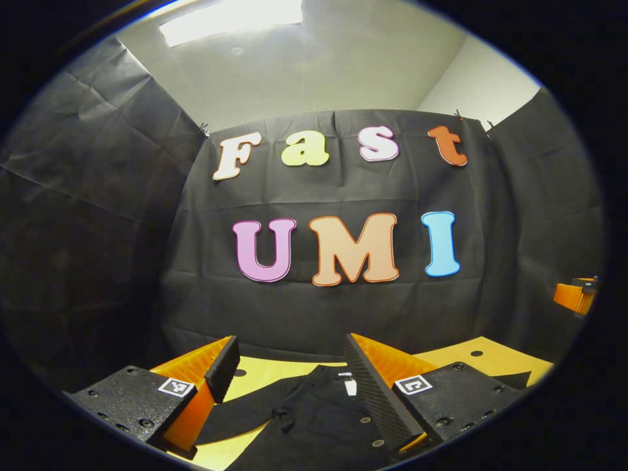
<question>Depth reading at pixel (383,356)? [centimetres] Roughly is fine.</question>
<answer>About 10 centimetres.</answer>
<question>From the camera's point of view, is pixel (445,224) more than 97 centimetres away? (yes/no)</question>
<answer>No.</answer>
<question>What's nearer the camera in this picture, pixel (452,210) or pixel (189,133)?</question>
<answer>Pixel (452,210).</answer>
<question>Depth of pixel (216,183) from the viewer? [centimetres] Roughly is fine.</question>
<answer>About 99 centimetres.</answer>
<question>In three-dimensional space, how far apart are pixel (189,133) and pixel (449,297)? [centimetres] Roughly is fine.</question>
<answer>About 161 centimetres.</answer>
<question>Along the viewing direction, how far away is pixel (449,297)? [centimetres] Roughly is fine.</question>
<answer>About 66 centimetres.</answer>
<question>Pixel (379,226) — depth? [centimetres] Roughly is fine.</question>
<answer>About 79 centimetres.</answer>
